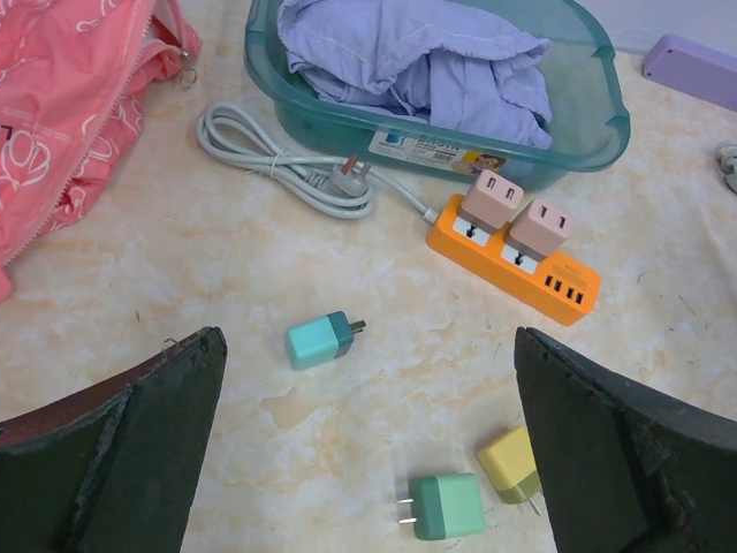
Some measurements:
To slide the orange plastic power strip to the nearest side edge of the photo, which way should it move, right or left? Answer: right
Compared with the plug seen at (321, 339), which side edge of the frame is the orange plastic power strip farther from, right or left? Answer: left
